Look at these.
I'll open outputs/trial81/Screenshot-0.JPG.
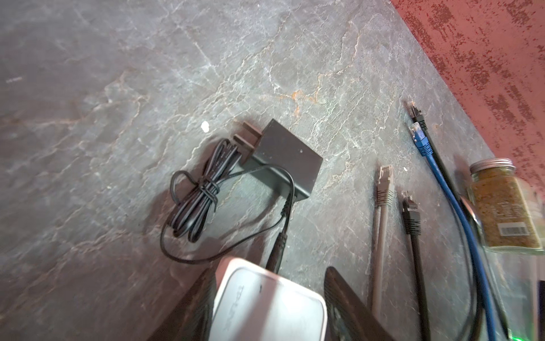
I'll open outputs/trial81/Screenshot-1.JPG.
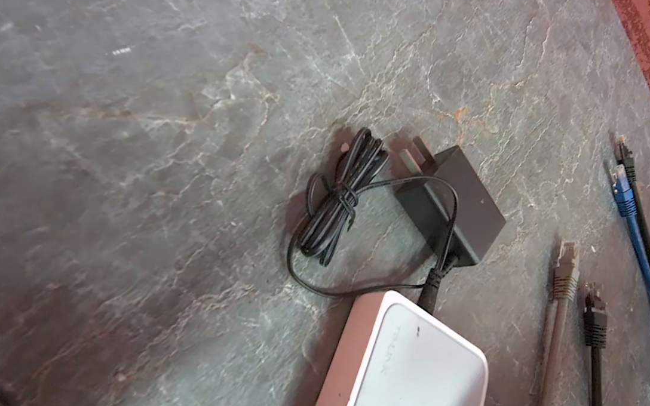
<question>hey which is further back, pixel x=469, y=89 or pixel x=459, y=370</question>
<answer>pixel x=469, y=89</answer>
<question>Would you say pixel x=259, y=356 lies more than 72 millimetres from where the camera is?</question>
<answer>Yes.</answer>
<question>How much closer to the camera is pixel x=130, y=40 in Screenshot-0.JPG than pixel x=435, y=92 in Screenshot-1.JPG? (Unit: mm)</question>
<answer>108</answer>
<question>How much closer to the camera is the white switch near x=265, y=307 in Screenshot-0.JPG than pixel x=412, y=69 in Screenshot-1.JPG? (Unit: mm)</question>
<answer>151</answer>
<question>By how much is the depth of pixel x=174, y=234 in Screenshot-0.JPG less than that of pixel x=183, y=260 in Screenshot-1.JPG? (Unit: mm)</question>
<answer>42</answer>
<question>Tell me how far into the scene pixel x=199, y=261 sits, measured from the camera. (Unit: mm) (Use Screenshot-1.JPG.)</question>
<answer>156</answer>
